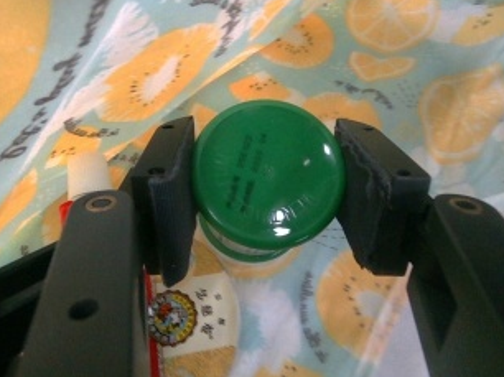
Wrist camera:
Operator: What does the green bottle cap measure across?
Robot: 1.7 inches.
